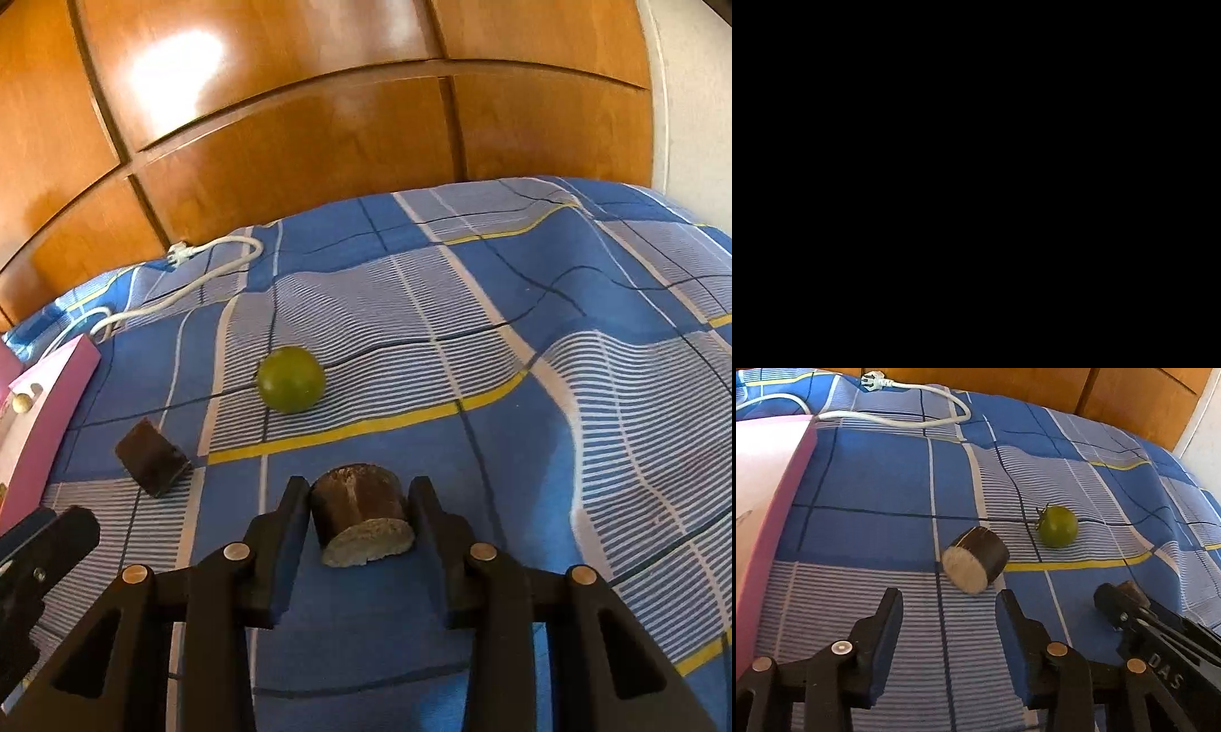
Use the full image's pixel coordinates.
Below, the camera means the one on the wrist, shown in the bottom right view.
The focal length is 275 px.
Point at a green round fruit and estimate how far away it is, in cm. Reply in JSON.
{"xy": [1058, 526], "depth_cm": 19.3}
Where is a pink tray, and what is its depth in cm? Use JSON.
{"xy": [755, 568], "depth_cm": 11.7}
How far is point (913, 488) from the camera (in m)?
0.22
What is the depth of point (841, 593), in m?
0.15
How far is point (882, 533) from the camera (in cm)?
18.6
